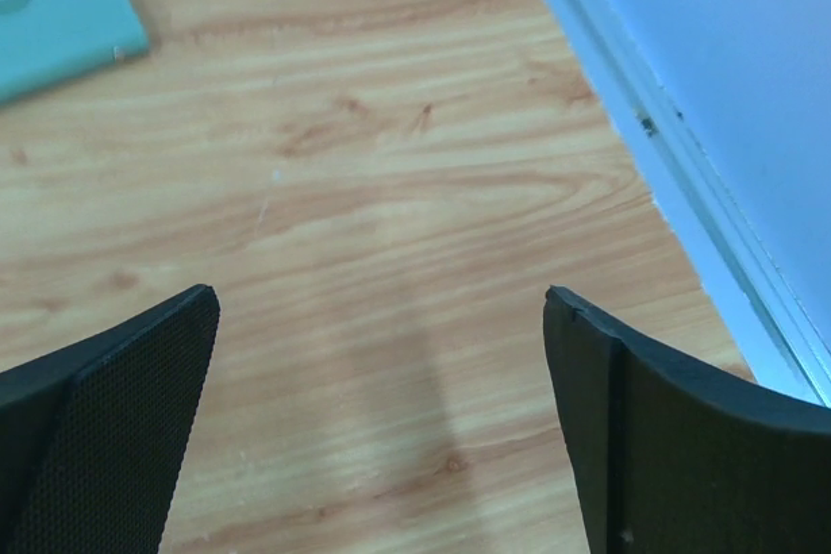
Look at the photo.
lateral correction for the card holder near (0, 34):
Left.
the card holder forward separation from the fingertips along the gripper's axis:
0.170 m.
